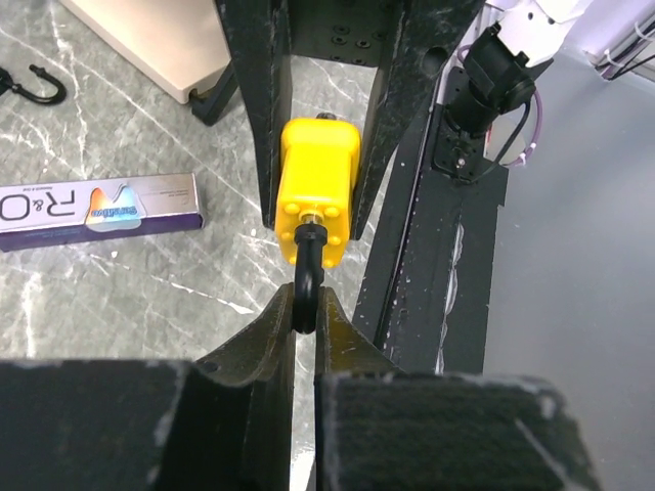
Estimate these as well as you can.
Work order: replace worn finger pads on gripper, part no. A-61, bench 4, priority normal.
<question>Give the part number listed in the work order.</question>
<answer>The part number listed is A-61.</answer>
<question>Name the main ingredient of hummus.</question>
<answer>chickpeas</answer>
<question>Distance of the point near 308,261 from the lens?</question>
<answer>Roughly 12.6 cm</answer>
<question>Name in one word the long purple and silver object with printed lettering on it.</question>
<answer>Box</answer>
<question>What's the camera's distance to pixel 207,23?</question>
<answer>Roughly 50.7 cm</answer>
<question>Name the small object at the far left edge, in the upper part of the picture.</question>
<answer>a black hook</answer>
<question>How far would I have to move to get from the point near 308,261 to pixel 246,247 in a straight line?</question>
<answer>Roughly 32.3 cm</answer>
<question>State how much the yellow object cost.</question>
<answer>The photo doesn't show what the yellow object cost, so I can't tell.</answer>
